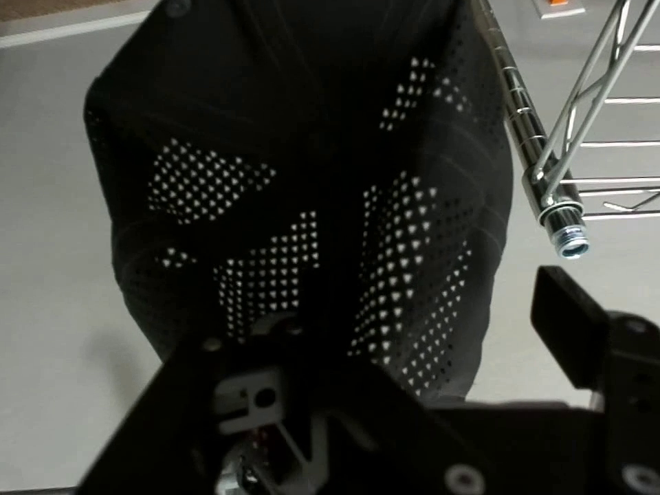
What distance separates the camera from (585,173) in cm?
70.8

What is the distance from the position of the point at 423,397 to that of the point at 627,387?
0.077m

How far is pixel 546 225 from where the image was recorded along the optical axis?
12.19 inches

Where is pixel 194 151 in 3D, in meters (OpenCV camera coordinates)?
(-0.049, -0.035, 0.183)

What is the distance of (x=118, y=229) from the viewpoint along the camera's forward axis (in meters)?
0.176

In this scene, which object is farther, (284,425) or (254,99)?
(254,99)

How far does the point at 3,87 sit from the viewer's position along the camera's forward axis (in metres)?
1.069

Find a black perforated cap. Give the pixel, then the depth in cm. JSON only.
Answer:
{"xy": [410, 275], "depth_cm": 15.1}

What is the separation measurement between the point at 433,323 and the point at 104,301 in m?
0.675

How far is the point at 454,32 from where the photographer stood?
0.155m

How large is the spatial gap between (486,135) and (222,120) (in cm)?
9.3

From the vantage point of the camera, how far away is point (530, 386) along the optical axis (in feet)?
1.871

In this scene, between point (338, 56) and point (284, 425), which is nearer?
point (284, 425)

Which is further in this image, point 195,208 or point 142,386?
point 142,386

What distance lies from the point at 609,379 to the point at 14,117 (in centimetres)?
116.7

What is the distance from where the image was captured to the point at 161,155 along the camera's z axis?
0.604ft

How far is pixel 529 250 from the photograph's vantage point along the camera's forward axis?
662mm

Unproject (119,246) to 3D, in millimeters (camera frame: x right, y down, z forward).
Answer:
(-71, 0, 173)
